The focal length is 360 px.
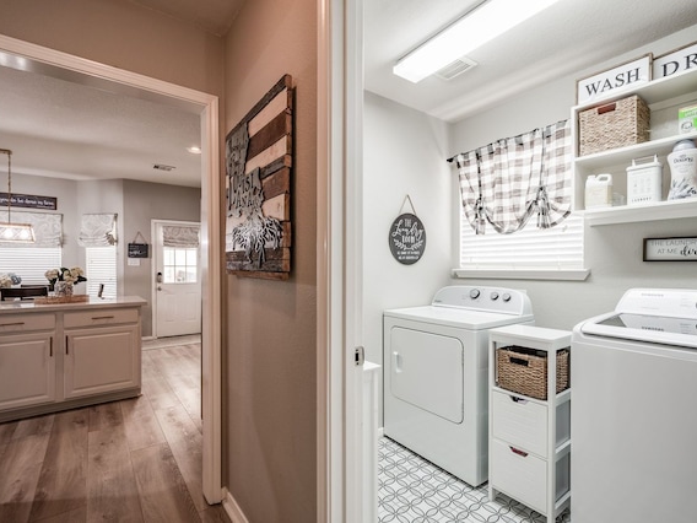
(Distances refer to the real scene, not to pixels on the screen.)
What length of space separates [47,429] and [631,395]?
3701mm

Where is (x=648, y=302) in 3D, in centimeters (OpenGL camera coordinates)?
(143, -20, -176)

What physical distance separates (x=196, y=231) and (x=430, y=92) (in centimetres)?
495

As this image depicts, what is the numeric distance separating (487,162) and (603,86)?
2.77 ft

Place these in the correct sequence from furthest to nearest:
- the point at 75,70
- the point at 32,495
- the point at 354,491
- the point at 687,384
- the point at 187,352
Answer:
the point at 187,352 > the point at 32,495 > the point at 75,70 > the point at 687,384 > the point at 354,491

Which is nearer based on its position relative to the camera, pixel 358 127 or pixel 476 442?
pixel 358 127

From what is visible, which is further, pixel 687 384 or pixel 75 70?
pixel 75 70

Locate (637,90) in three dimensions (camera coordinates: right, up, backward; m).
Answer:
(1.49, 0.88, -1.91)

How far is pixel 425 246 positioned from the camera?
292 cm

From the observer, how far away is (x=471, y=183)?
2.95 metres

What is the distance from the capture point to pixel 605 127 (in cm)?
203

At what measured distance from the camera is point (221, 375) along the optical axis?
1897mm

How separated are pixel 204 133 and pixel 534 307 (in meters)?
2.41

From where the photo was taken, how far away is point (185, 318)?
6.21 meters

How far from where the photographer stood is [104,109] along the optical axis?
3.08 metres

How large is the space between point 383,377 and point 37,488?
7.11 ft

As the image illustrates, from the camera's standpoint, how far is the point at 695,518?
126 cm

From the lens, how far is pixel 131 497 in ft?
6.28

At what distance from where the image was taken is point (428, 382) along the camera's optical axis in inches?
89.8

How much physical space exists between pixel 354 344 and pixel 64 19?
1825 mm

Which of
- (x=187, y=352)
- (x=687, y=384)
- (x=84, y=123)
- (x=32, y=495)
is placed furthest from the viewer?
(x=187, y=352)

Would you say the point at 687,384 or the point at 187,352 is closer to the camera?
the point at 687,384

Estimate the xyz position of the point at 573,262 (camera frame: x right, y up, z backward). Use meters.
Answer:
(1.49, 0.00, -2.43)
